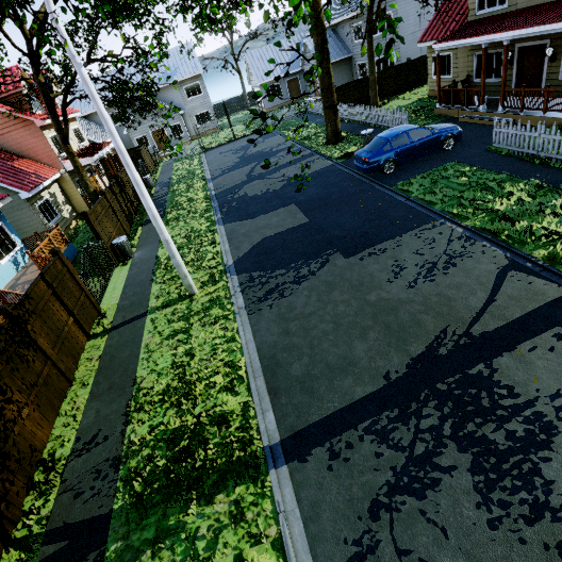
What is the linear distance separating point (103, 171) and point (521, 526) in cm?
3387

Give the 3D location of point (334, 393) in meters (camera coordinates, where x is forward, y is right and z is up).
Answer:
(6.66, 1.03, -2.18)

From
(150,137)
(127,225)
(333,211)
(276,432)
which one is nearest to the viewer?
(276,432)

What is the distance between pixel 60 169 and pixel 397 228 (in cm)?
2221

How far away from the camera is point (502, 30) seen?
14.4 meters

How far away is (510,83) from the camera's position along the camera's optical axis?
17135 mm

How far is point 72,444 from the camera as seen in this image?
712 centimetres

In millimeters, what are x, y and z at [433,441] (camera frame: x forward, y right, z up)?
(5478, 2391, -2518)

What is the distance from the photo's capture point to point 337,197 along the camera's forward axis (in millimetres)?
14590

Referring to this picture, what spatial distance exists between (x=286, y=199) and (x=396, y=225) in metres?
6.19

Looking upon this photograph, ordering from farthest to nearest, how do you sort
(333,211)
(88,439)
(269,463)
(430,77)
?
(430,77) → (333,211) → (88,439) → (269,463)

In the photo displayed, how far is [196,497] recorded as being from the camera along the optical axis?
5596 mm

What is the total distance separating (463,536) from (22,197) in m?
22.3

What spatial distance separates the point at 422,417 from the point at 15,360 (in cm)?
830

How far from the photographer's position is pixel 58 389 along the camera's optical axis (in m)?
8.16

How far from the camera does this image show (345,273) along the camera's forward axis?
9865 millimetres

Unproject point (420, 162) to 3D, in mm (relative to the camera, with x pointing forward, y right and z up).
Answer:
(14983, 5988, 5103)

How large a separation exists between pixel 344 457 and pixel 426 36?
84.9ft

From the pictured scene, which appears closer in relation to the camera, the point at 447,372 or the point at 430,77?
the point at 447,372

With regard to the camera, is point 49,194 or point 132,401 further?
point 49,194

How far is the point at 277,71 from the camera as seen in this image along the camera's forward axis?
40131 millimetres

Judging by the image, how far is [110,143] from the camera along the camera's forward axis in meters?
27.7
